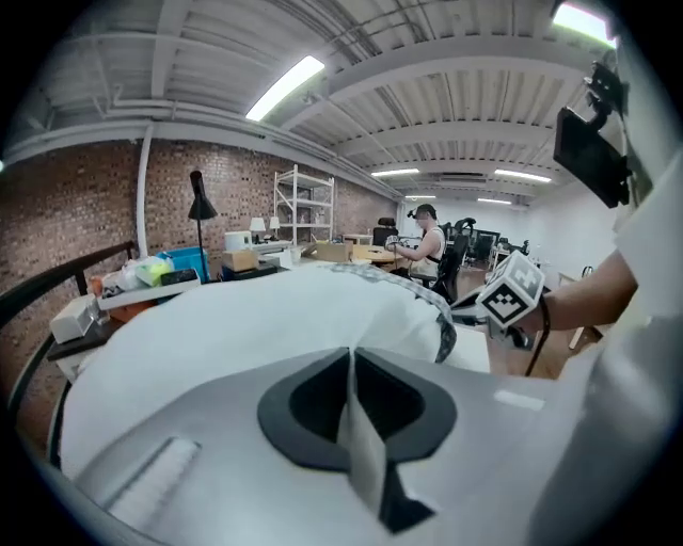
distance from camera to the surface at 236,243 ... 40.3 in
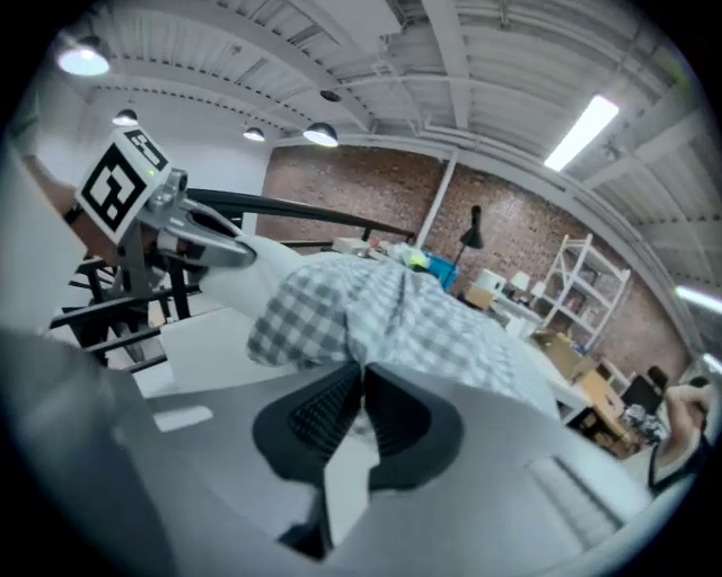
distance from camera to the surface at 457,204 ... 95.0 in
